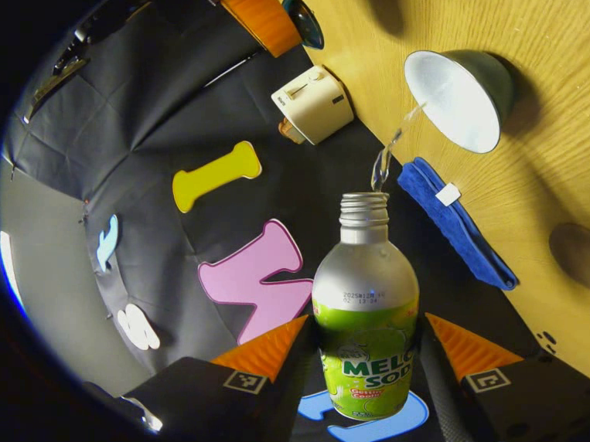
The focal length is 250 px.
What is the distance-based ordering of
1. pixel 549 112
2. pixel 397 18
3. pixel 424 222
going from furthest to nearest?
pixel 424 222 > pixel 397 18 > pixel 549 112

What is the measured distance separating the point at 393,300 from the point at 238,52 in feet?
2.606

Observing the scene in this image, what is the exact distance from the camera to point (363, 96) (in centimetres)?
43.9

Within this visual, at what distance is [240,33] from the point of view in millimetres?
494

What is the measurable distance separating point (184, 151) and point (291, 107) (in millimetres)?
452

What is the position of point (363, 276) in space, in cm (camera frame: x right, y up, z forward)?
(3.1, -3.0, 11.2)

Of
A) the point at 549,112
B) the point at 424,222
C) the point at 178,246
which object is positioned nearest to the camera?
the point at 549,112

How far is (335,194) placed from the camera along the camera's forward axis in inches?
23.91

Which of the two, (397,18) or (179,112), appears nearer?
(397,18)

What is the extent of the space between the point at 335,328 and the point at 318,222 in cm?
48.8

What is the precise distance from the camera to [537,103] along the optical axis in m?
0.084

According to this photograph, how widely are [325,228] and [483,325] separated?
0.477 metres

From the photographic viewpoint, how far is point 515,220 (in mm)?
216

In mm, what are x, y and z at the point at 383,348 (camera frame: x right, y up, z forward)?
(40, -76, 106)

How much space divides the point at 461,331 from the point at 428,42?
248 mm

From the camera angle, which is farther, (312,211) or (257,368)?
(312,211)

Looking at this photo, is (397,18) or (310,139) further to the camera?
(310,139)

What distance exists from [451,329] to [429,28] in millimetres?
244

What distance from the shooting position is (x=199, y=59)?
0.560m

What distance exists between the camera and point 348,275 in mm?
115

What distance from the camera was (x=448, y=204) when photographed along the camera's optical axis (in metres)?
0.375

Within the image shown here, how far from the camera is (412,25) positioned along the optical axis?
132 mm

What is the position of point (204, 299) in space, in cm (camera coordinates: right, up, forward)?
(-26.9, -24.7, 64.1)
